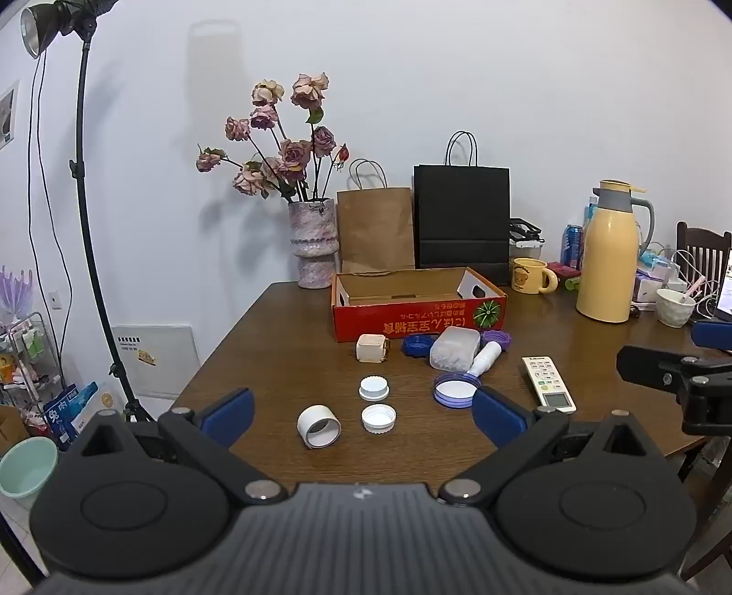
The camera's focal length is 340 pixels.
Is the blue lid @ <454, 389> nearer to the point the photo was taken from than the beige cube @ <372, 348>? yes
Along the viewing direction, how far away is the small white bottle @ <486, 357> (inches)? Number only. 19.6
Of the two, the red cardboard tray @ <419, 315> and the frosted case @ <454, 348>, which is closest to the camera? frosted case
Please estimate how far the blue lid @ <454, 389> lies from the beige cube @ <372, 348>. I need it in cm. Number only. 15.0
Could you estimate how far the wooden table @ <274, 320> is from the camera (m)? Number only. 0.741
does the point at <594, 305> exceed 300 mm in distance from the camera yes
